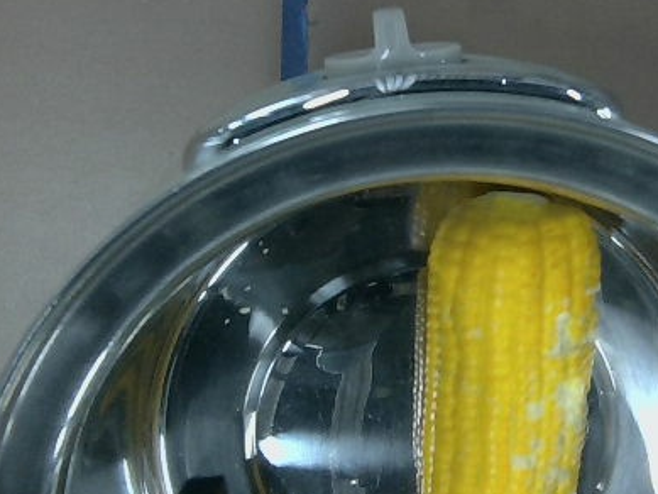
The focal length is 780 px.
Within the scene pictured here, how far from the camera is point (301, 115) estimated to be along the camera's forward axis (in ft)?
0.575

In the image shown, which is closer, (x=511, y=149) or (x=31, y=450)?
(x=511, y=149)

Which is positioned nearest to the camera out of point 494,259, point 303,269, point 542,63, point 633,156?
point 633,156

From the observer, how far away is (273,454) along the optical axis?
0.287 meters

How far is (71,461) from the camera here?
0.673 ft

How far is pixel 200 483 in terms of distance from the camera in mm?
146

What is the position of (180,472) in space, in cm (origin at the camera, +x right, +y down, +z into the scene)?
(-5.0, 7.6, 27.6)

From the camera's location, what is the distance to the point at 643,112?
0.295 meters

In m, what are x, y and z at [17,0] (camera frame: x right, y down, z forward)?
(-0.116, -0.093, 0.302)

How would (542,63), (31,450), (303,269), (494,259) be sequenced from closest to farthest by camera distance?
(31,450) → (494,259) → (303,269) → (542,63)

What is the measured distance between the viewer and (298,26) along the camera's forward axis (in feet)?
0.975

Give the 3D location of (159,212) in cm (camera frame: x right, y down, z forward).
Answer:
(-3.7, -0.8, 17.7)

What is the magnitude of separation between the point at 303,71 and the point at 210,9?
42mm

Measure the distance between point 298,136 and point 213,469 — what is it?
15.3cm

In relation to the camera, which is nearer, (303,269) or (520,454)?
(520,454)

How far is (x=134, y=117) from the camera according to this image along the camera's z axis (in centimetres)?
30.8

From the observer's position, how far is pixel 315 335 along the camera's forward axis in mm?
278

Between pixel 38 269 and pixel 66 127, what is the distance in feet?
0.189

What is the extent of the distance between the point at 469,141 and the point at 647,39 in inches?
6.23

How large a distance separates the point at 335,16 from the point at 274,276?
104 millimetres

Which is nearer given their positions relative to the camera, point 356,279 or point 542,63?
point 356,279

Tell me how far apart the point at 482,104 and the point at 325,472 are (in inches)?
6.56

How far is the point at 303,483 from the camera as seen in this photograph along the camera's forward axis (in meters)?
0.288
